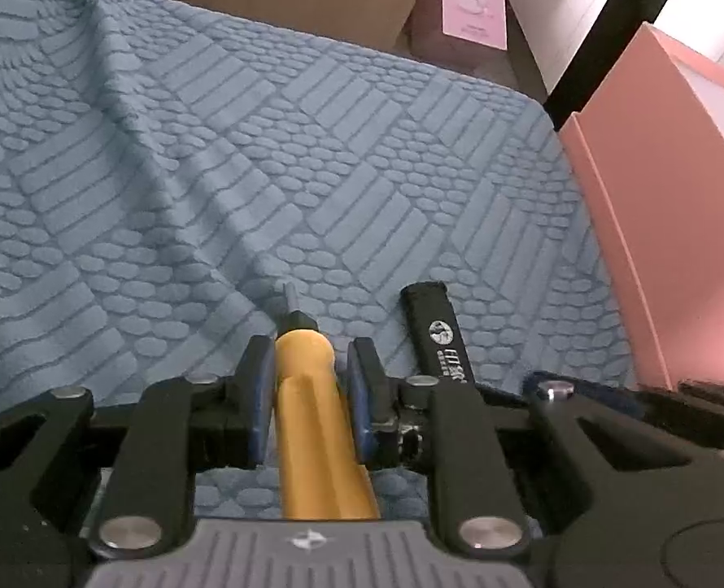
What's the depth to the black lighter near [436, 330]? around 28.2 centimeters
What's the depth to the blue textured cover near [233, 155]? around 30.7 centimeters
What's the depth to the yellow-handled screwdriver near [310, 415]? around 13.7 centimeters
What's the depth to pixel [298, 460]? around 12.4 centimeters
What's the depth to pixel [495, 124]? around 40.5 centimeters
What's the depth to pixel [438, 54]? around 116.3 centimeters
